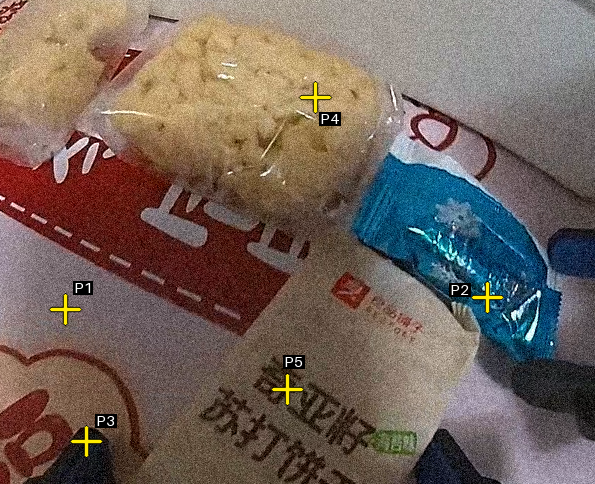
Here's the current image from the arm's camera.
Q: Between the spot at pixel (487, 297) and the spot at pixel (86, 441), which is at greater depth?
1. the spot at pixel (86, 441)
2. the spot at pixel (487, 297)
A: 2
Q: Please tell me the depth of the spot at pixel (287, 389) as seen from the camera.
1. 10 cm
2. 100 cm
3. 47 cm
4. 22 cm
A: 1
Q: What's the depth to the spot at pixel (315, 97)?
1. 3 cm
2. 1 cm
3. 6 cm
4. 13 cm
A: 4
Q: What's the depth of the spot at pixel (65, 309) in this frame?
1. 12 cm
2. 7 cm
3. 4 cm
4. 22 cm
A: 1
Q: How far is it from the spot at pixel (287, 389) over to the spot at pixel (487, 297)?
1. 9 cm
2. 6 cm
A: 2
